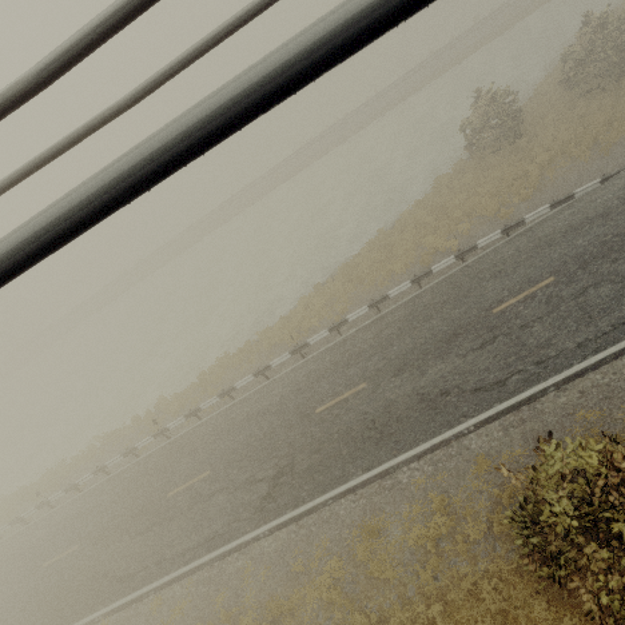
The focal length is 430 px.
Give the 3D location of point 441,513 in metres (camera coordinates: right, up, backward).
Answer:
(3.45, -5.38, -10.72)

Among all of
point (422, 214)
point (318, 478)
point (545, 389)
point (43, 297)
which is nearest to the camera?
point (545, 389)

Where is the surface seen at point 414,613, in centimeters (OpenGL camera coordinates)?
(235, -694, -903)

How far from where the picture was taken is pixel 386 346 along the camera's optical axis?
16525 mm

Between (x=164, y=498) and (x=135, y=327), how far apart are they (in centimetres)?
2523

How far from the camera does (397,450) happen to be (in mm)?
12776

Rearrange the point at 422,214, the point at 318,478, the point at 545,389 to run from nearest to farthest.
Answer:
the point at 545,389, the point at 318,478, the point at 422,214

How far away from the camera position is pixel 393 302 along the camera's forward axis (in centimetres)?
1885

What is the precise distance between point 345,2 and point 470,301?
52.4 feet

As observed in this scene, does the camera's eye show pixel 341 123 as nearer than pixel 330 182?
No

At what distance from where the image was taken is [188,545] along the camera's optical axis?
14.8 m

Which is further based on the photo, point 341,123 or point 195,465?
point 341,123

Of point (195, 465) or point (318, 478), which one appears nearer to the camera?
point (318, 478)

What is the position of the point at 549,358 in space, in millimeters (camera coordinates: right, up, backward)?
(6976, -1373, -12092)

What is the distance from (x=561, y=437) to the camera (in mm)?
10421

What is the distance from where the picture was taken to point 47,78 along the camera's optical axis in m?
1.94
